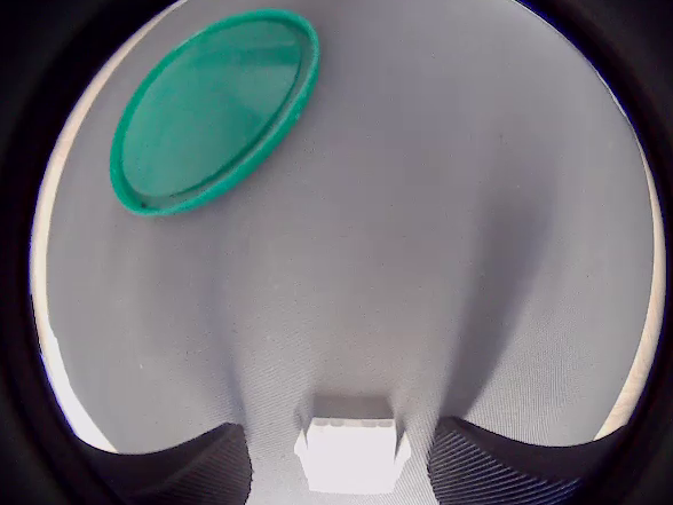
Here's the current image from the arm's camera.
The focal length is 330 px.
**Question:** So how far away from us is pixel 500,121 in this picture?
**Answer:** 0.072 m

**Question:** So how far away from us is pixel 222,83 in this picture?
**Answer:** 0.078 m

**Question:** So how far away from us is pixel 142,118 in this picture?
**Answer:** 0.082 m

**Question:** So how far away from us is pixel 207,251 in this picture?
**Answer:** 0.080 m

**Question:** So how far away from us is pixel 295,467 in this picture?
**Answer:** 0.078 m

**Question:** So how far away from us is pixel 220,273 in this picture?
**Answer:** 0.080 m

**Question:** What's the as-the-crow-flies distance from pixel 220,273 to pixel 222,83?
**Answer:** 0.060 m

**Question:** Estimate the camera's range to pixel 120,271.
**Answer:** 0.085 m

